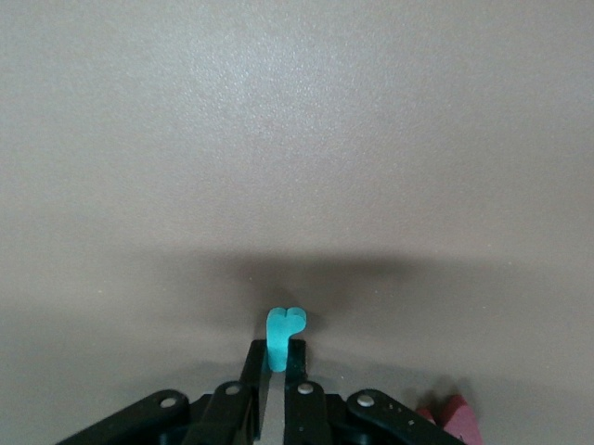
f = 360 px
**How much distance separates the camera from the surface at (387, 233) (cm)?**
Looking through the camera, the surface at (387, 233) is about 14.8 centimetres away.

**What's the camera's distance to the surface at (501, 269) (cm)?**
The surface at (501, 269) is at a depth of 15.0 centimetres.

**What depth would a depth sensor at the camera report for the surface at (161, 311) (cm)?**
Looking through the camera, the surface at (161, 311) is about 15.3 centimetres away.

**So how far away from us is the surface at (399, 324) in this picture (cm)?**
From the lens, the surface at (399, 324) is about 15.3 centimetres away.

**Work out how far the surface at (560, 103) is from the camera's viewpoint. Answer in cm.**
From where the picture was taken, the surface at (560, 103) is about 14.1 centimetres away.

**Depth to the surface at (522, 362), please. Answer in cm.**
The distance from the camera to the surface at (522, 362) comes out to 15.5 centimetres.

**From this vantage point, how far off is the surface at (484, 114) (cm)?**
In this image, the depth of the surface at (484, 114) is roughly 14.2 centimetres.

